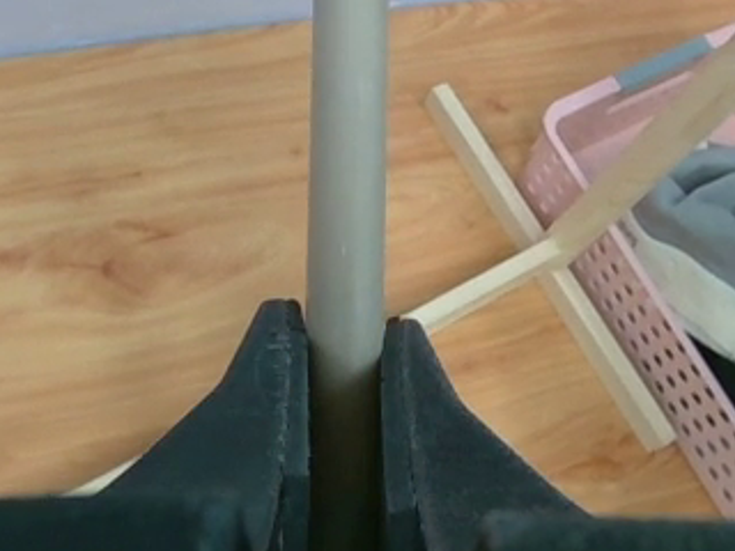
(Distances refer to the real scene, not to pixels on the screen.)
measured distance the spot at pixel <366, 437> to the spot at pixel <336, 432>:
4 mm
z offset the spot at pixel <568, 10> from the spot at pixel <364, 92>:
606 mm
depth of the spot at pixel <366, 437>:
120 mm
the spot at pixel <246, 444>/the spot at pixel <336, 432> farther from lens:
the spot at pixel <336, 432>
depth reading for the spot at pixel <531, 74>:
706 mm
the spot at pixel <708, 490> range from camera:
618 mm
